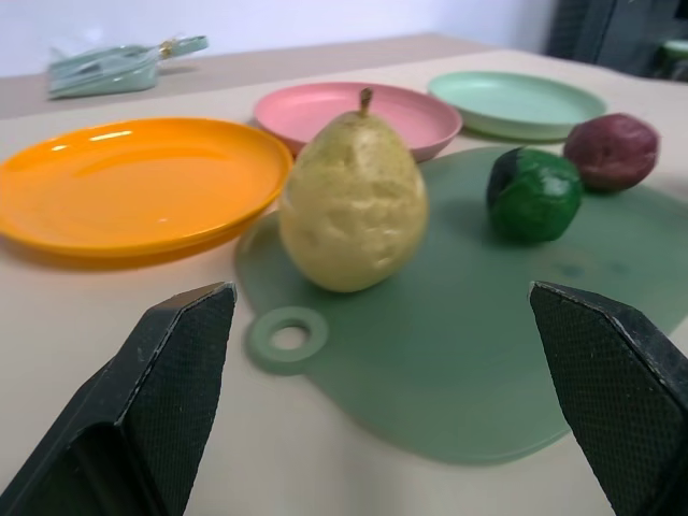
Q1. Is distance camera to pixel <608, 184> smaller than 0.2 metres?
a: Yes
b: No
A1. b: No

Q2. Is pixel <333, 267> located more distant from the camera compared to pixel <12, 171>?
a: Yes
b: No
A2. b: No

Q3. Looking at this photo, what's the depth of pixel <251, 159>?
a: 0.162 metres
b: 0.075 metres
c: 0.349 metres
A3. c: 0.349 metres

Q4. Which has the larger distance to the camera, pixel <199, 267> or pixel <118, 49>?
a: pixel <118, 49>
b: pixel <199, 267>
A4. a: pixel <118, 49>

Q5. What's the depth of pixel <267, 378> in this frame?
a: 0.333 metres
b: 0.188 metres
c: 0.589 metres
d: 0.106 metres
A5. b: 0.188 metres

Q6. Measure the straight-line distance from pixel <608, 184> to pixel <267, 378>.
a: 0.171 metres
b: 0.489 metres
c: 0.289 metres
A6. c: 0.289 metres

